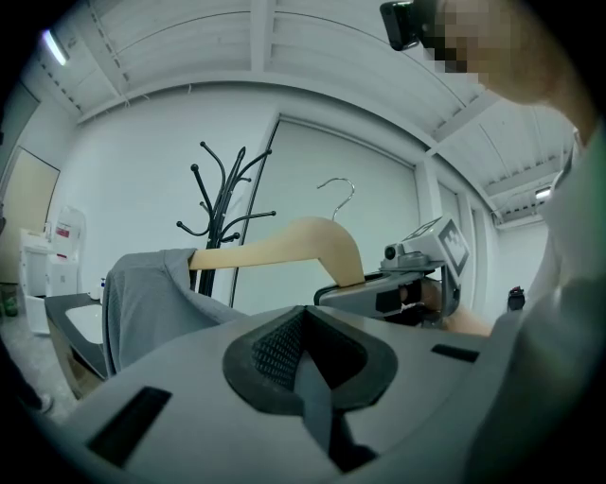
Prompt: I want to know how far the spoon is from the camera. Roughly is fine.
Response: not in the image

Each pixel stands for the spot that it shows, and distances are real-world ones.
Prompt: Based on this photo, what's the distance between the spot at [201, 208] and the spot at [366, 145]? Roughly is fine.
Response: 152 centimeters

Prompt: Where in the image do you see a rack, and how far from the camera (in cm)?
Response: [222, 204], 47 centimeters

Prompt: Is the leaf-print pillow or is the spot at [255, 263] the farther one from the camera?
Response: leaf-print pillow not found

